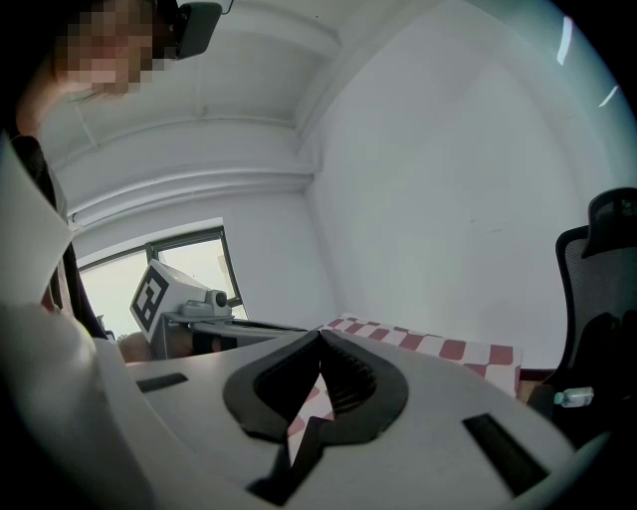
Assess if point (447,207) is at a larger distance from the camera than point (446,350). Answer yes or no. Yes
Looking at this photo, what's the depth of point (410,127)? 0.683 m
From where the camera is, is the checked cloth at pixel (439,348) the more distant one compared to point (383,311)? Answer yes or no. No
